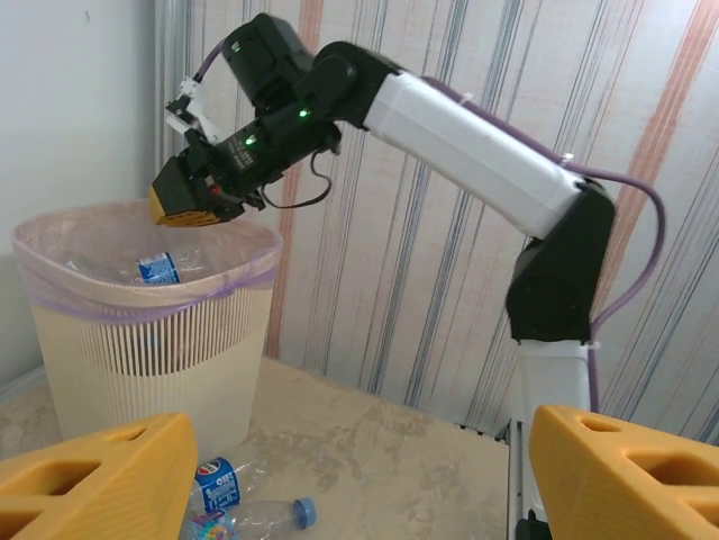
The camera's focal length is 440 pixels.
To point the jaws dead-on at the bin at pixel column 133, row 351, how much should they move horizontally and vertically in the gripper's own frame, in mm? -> 221 mm to the left / 190 mm down.
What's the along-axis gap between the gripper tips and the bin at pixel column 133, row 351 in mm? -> 277 mm.
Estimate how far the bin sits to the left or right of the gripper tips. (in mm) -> 221 mm to the left.
